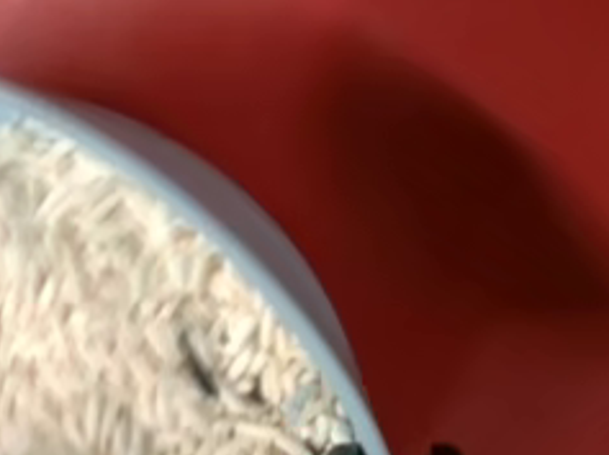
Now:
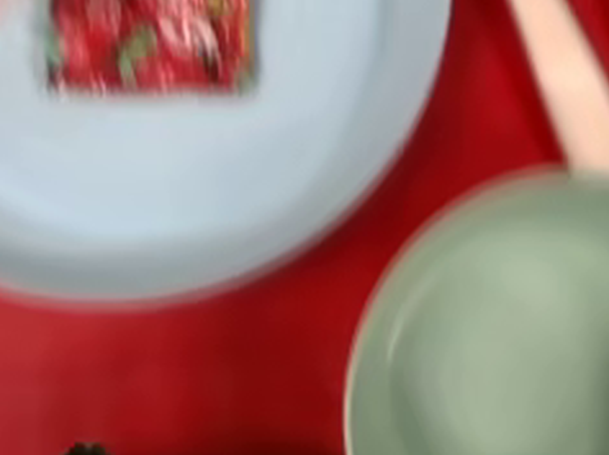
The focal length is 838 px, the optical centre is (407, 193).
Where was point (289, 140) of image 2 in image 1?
out of view
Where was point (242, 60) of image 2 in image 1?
out of view
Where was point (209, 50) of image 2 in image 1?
out of view
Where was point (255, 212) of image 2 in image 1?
out of view
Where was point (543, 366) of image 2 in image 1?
out of view
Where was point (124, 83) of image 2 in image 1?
out of view
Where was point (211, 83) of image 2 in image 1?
out of view
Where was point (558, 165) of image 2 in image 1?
out of view
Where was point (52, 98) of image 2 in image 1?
out of view
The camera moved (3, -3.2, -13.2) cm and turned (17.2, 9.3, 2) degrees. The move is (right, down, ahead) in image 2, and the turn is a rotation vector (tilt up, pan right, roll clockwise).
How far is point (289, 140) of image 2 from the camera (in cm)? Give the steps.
Same point in image 1: out of view, so can't triangulate
Estimated depth: about 24.4 cm
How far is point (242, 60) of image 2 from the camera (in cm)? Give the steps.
Same point in image 1: out of view, so can't triangulate
Estimated depth: about 24.0 cm
